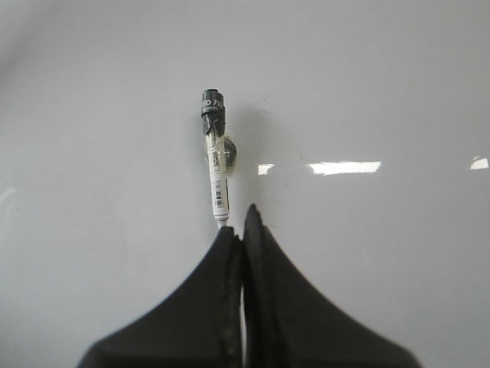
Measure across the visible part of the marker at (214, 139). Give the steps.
Real size ≈ 12.3 cm
Opposite edges: (212, 89), (218, 227)
Size in pixels = √((218 − 212)² + (227 − 89)²) = 138 px
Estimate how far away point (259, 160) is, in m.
0.359
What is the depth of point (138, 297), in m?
0.345
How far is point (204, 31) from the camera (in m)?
0.369
